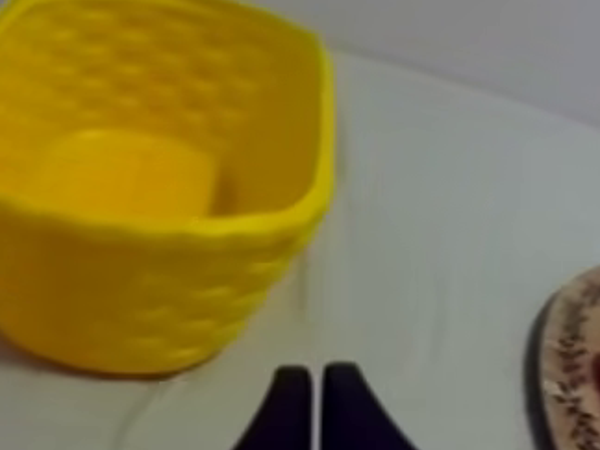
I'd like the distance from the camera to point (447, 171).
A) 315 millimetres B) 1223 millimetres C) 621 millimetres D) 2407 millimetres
C
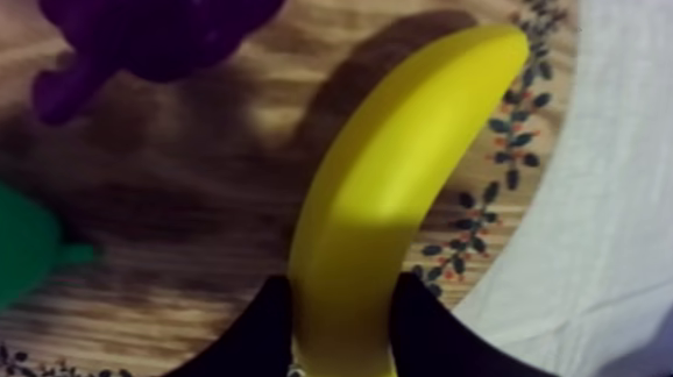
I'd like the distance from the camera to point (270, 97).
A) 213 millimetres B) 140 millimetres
B
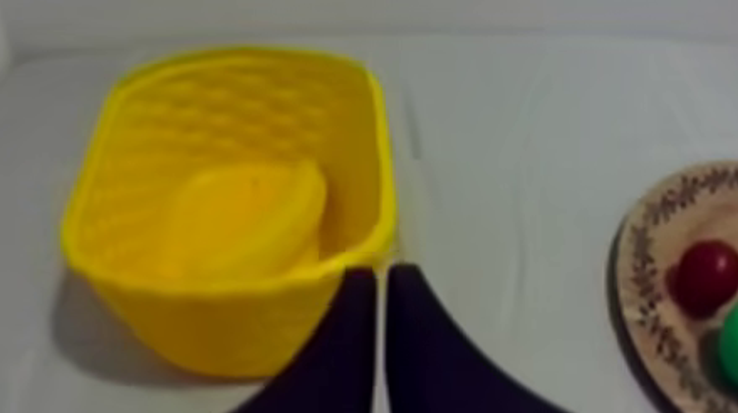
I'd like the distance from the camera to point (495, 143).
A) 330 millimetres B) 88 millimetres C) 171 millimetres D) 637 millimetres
D
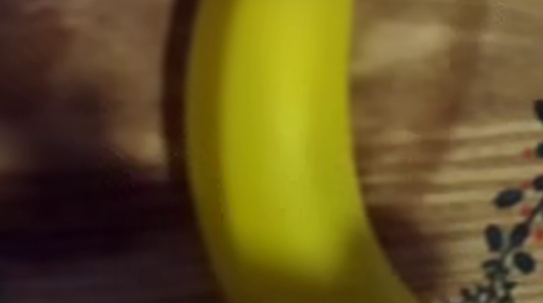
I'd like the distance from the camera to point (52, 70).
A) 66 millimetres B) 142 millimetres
B
